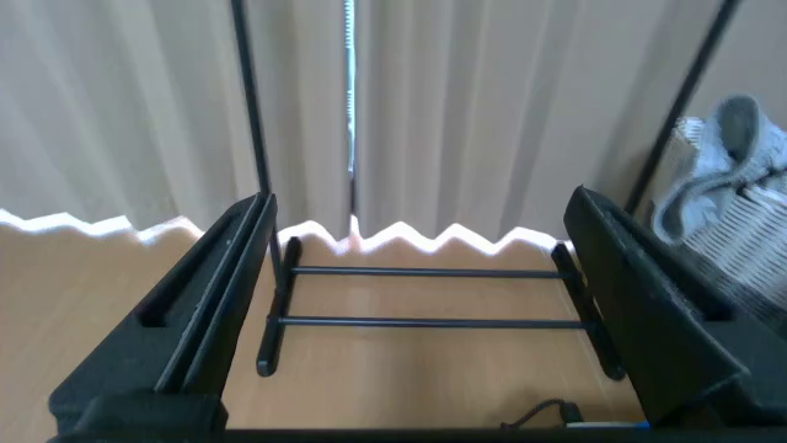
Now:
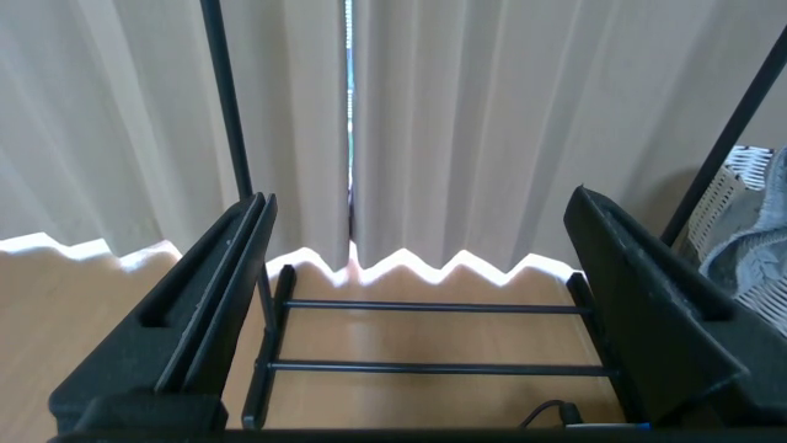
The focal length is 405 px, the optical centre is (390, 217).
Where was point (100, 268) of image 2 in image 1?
[119, 243]
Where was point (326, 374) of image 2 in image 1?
[331, 329]
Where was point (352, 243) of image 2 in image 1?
[353, 216]
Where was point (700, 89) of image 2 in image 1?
[663, 70]
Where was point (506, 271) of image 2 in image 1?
[494, 241]
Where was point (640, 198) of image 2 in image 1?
[616, 173]
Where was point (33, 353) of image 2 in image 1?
[66, 314]
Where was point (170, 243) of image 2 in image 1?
[186, 218]
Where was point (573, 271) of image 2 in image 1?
[557, 241]
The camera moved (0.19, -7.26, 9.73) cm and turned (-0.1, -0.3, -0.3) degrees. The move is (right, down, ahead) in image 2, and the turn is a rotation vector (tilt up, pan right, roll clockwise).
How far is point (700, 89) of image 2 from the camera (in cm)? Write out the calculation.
In image 1: (663, 70)
Lens distortion: small
Corrected for the turn = (663, 70) rotated by (0.1, 0.3, 0.3) degrees = (667, 70)
Parallax in x = 667 − 700 = -33 px
Pixels from centre = 667 − 390 = 277 px
Depth = (focal length × move right − pixels from centre × move ahead) / parallax = (405 × 0.19 − 277 × 9.73) / (-33) = (76.95 − 2695.21) / (-33) = -2618.26 / (-33) = 79.3 cm
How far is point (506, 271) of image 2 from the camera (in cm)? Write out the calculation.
In image 1: (494, 241)
Lens distortion: small
Corrected for the turn = (494, 241) rotated by (0.1, 0.3, 0.3) degrees = (496, 241)
Parallax in y = 241 − 271 = -30 px
Pixels from centre = 241 − 217 = 24 px
Depth = (focal length × move down − pixels from centre × move ahead) / parallax = (405 × (-7.26) − 24 × 9.73) / (-30) = (-2940.3 − 233.52) / (-30) = -3173.82 / (-30) = 105.8 cm
